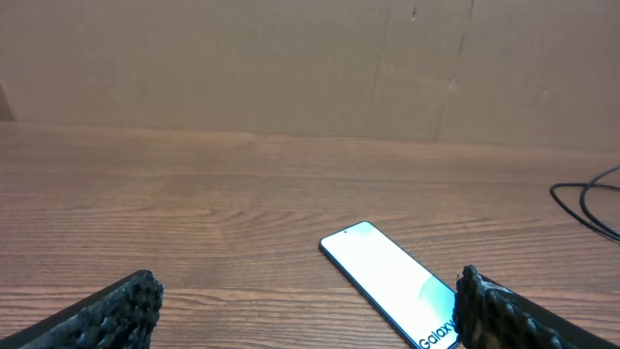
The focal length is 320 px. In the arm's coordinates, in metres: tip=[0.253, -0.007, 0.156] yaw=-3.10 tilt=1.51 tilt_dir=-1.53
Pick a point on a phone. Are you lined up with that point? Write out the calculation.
Phone: pixel (405, 292)
Where the gripper would land if it went straight down: below the picture
Offset right in the picture ≈ 0.106 m
Offset up in the picture ≈ 0.139 m
Picture right, in the arm's axes = (cos(yaw), sin(yaw)) = (cos(-3.10), sin(-3.10)) = (-0.999, -0.042)
Picture up, in the arm's axes = (-sin(yaw), cos(yaw)) = (0.042, -0.999)
Move = offset right * picture right + offset up * picture up = 0.106 * (-0.999, -0.042) + 0.139 * (0.042, -0.999) = (-0.100, -0.143) m
Goal = tip + move = (0.253, -0.007) + (-0.100, -0.143) = (0.153, -0.150) m
Length of the move = sqrt((-0.100)^2 + (-0.143)^2) = 0.174 m
Lined up (within 0.02 m)? 0.174 >= 0.02, so no
